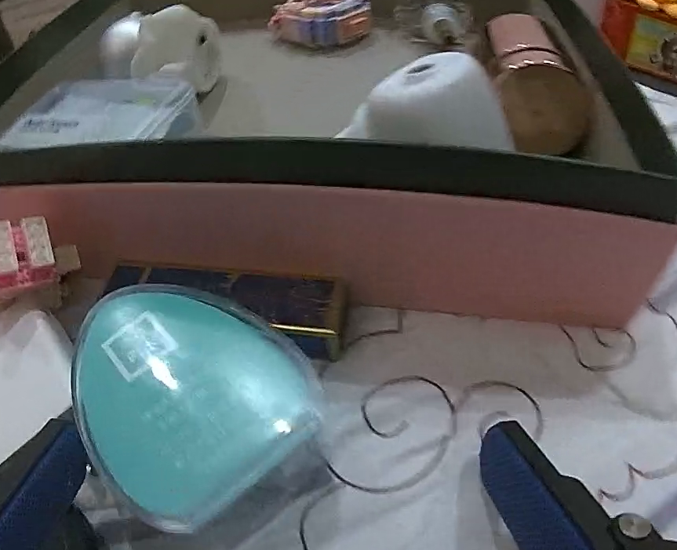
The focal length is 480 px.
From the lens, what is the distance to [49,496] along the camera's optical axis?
8.0cm

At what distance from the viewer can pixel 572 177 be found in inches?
4.14

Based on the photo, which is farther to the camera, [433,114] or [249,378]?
[433,114]

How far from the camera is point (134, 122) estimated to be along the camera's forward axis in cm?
17.0

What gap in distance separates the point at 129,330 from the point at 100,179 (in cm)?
4.8

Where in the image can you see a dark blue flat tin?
(242, 293)

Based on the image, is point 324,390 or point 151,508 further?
point 324,390

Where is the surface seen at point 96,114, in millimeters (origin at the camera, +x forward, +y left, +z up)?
(176, 99, 68)

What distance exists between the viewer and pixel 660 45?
2.693 ft

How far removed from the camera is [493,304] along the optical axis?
0.141 meters

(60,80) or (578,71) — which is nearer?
(578,71)

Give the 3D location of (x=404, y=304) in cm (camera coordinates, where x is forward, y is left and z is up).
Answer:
(14.8, -2.0, -0.9)

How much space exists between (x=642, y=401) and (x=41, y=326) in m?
0.185

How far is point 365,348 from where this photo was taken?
142 millimetres

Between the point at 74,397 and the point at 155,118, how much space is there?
11.6 centimetres

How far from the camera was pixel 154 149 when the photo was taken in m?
0.118

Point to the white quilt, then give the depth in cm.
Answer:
(434,525), 10.7 cm

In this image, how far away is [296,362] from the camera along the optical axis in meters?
0.112

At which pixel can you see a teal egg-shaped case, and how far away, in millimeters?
(187, 411), 101 millimeters

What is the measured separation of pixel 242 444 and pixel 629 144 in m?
0.143
